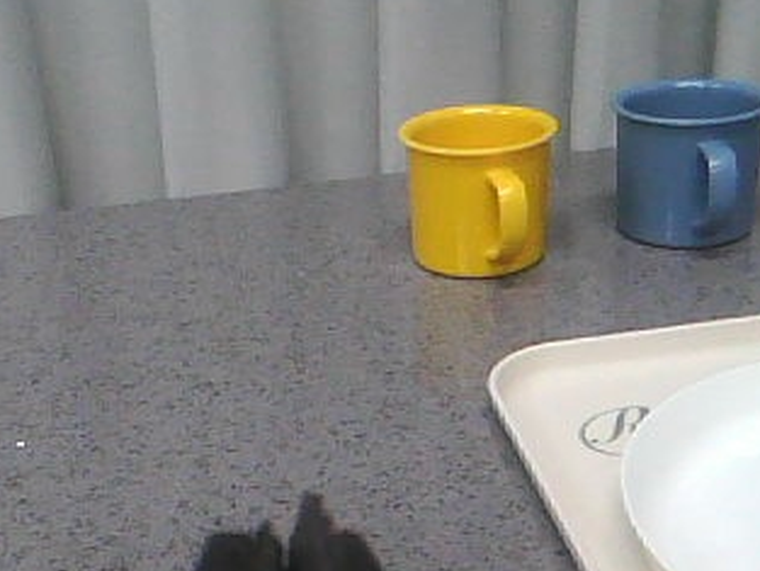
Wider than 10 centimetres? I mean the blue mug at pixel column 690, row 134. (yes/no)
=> No
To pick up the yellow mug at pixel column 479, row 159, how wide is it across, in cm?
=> 6.6 centimetres
